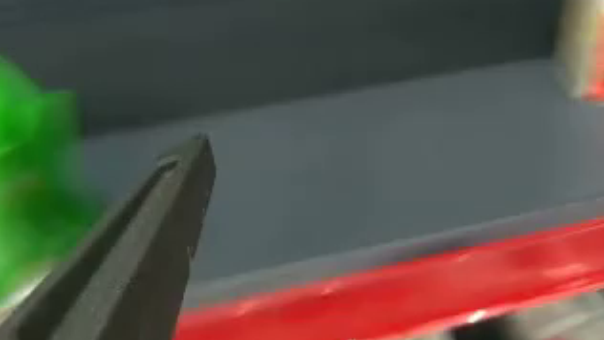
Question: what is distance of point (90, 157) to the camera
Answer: Looks like 41.9 cm.

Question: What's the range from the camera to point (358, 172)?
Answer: That's 36.8 cm.

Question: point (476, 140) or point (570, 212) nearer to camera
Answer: Point (570, 212) is nearer.

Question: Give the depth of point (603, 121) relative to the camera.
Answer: I'd say 35.7 cm.

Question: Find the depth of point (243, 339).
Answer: About 32.4 cm from the camera.

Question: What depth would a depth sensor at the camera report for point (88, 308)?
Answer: The depth is 9.3 cm.

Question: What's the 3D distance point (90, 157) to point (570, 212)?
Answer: It's about 29.0 cm.

